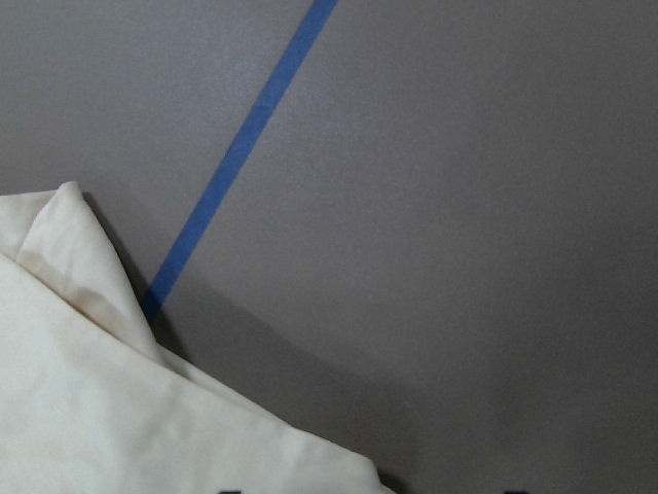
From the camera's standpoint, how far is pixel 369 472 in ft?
0.55

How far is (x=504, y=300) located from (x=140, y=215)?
159mm

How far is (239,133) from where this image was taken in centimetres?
20.7

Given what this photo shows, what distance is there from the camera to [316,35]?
20.2cm

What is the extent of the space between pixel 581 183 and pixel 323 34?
11.9cm

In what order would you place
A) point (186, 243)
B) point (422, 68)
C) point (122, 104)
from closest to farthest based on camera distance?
point (422, 68) → point (186, 243) → point (122, 104)

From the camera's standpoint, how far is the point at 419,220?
0.589 feet

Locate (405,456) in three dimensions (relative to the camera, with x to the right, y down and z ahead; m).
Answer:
(0.027, 0.075, 0.170)

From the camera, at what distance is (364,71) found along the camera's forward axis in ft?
0.64

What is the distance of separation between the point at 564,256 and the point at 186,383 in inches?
5.87

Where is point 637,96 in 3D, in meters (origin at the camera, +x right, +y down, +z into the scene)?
(0.106, -0.052, 0.164)

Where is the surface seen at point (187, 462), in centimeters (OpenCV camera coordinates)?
(-5.6, 8.6, 18.8)

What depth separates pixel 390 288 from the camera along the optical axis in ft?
0.59

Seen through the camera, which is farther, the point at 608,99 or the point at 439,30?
the point at 439,30

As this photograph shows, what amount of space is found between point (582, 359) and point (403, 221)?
0.08 m

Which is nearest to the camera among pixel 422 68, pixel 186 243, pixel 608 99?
pixel 608 99

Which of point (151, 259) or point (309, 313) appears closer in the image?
point (309, 313)

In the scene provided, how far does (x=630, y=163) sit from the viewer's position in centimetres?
16.2

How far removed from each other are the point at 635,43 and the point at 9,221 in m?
0.27

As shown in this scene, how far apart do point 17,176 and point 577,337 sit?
0.26 metres

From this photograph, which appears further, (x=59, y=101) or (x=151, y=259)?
(x=59, y=101)

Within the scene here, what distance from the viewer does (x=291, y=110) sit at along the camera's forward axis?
0.20 meters

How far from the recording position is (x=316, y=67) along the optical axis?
0.658ft
